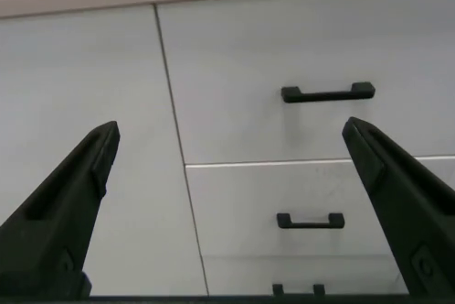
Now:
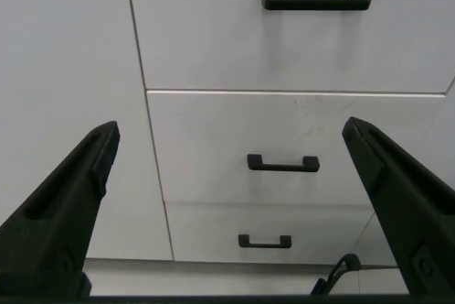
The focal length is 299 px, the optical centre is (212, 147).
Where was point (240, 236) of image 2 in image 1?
[274, 286]
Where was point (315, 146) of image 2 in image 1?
[339, 205]
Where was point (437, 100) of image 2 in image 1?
[450, 160]
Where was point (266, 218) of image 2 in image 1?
[298, 269]
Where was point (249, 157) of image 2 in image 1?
[279, 216]
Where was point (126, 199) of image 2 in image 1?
[168, 255]
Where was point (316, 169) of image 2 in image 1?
[342, 226]
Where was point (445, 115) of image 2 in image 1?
out of view
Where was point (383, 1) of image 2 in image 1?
[386, 87]
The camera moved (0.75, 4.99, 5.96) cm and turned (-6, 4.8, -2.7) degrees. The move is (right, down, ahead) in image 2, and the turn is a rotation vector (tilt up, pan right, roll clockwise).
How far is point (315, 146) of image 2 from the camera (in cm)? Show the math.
Same point in image 1: (339, 205)
Lens distortion: small
With the camera's turn undone = (339, 205) rotated by (6, -4.8, 2.7) degrees = (307, 177)
Disparity in y = 177 - 146 = 31 px
Pixels from centre = 177 - 147 = 30 px
Depth = (focal length × move down - pixels from centre × move ahead) / disparity = (299 × 4.99 - 30 × 5.96) / 31 = (1492.01 - 178.8) / 31 = 1313.21 / 31 = 42.4 cm
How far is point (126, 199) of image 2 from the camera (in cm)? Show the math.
Same point in image 1: (168, 255)
Lens distortion: small
With the camera's turn undone = (168, 255) rotated by (6, -4.8, 2.7) degrees = (140, 220)
Disparity in y = 220 - 199 = 21 px
Pixels from centre = 220 - 147 = 73 px
Depth = (focal length × move down - pixels from centre × move ahead) / disparity = (299 × 4.99 - 73 × 5.96) / 21 = (1492.01 - 435.08) / 21 = 1056.93 / 21 = 50.3 cm
